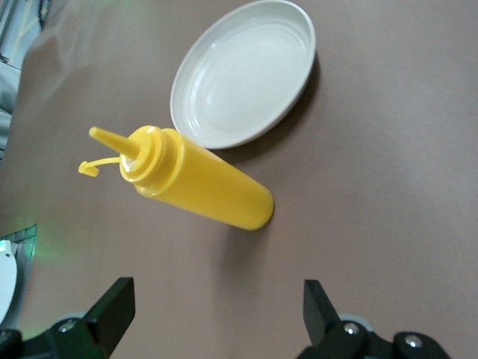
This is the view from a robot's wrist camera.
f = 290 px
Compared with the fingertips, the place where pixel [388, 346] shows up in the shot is lower.
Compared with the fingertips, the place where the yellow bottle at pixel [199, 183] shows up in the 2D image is higher.
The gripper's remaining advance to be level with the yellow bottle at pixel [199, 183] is 0.040m.
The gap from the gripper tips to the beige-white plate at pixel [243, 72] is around 0.278m.
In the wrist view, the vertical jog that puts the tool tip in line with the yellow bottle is 0.054m up.
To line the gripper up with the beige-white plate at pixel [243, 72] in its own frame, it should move 0.017m right and 0.171m up.
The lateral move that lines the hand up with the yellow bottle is 0.017m left.
